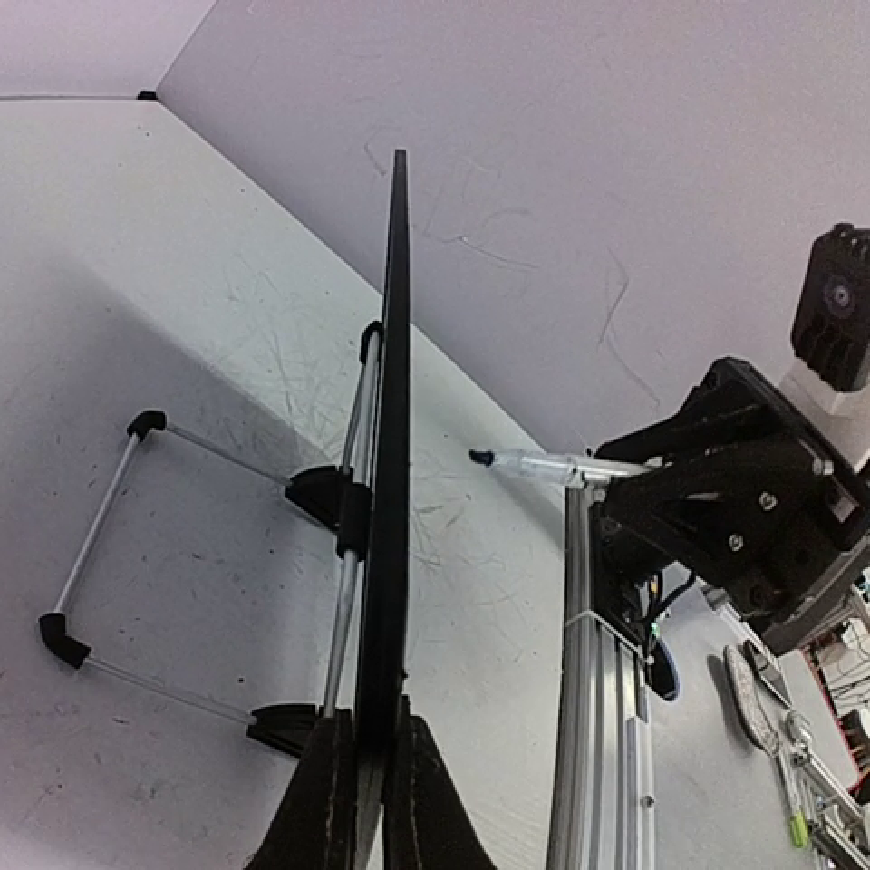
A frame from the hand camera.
> Fingertips to the marker near (559, 470), what's the distance? Use millimeters. Reply in plain English.
The fingertips are 113 mm from the marker near (559, 470).
